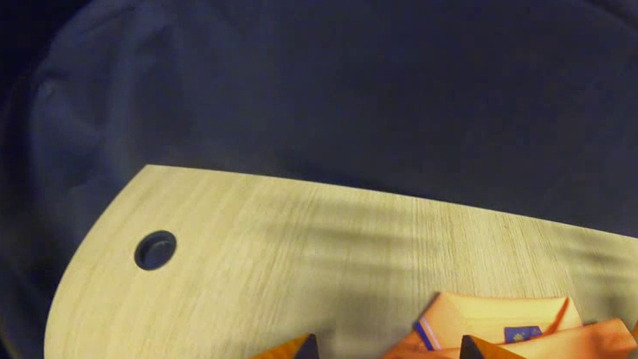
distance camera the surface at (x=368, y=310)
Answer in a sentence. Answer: The surface at (x=368, y=310) lies at roughly 18.7cm from the camera.
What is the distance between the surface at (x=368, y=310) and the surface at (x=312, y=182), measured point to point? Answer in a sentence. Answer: The actual distance between the surface at (x=368, y=310) and the surface at (x=312, y=182) is close to 19.3cm.
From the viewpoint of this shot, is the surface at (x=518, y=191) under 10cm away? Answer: no
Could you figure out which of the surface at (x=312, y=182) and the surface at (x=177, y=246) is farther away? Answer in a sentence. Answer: Looking at the surface at (x=312, y=182) and the surface at (x=177, y=246), the one further back is the surface at (x=312, y=182).
